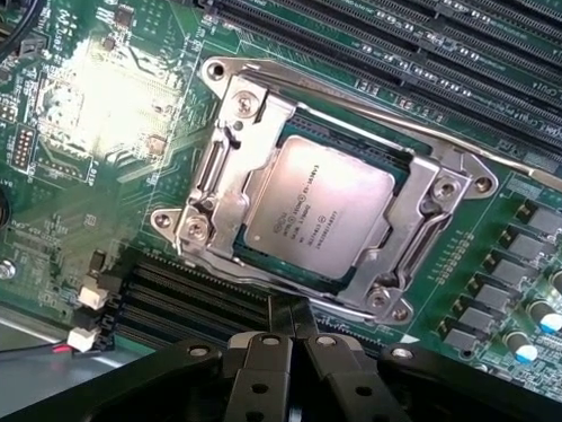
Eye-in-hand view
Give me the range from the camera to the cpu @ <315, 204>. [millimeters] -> 144 mm
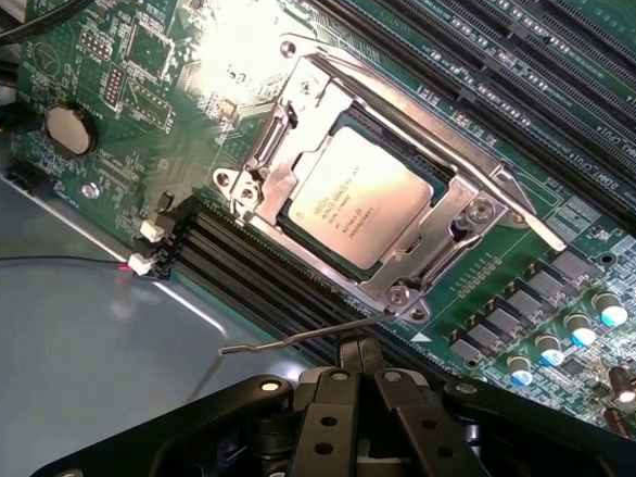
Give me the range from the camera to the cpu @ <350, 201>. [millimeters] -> 150 mm
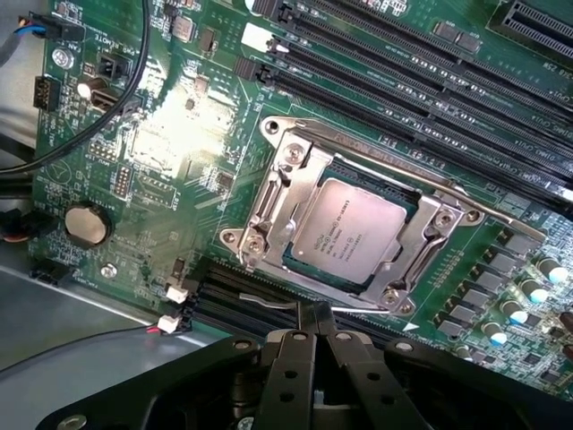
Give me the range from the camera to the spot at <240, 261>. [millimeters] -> 168 mm
